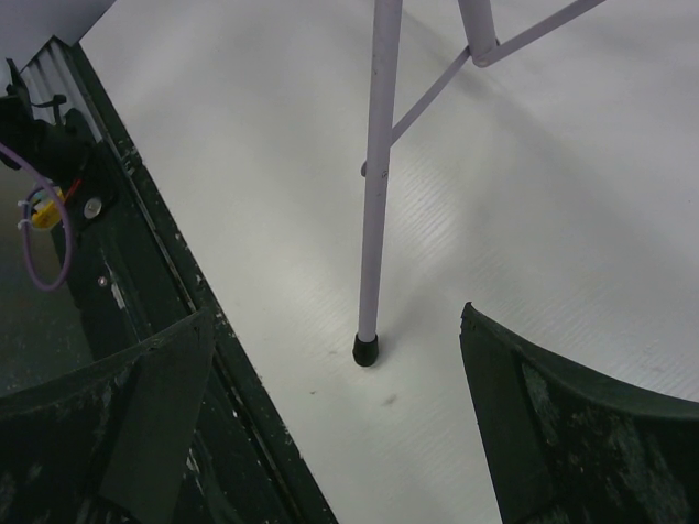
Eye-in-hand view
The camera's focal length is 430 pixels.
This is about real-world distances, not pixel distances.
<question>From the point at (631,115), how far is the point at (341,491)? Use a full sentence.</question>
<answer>A string stretched from the point at (631,115) to the point at (341,491) would measure 355 mm.</answer>
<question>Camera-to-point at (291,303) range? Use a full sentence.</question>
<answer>From the viewpoint of this photo, the point at (291,303) is 388 mm away.</answer>
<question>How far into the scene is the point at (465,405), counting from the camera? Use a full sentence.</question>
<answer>The camera sees the point at (465,405) at a depth of 307 mm.</answer>
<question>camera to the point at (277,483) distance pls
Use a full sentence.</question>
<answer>Looking through the camera, the point at (277,483) is about 350 mm away.</answer>
